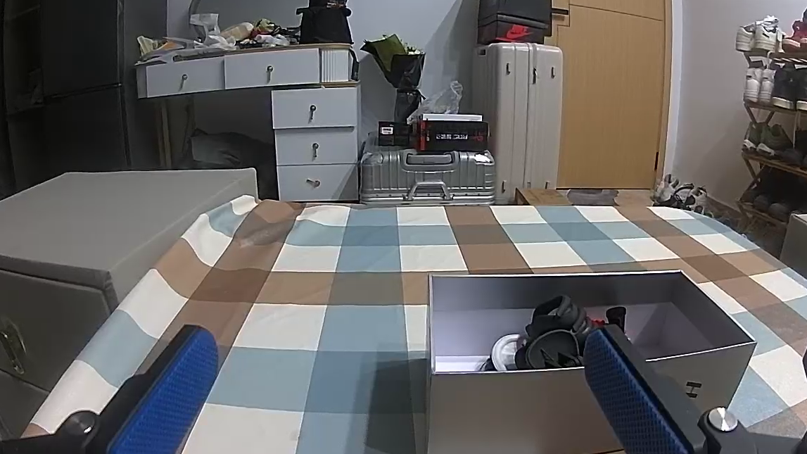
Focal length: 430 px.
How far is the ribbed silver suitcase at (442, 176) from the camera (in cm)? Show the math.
True span ≈ 47.3 cm
Edges: (360, 175), (495, 178)
Apparent span = √((495 - 360)² + (178 - 175)²) = 135 px
Depth = focal length · true span / apparent span = 430 · 47.3 / 135 = 150.7 cm
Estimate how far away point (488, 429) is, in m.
0.183
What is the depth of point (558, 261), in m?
0.429
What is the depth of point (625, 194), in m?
2.188
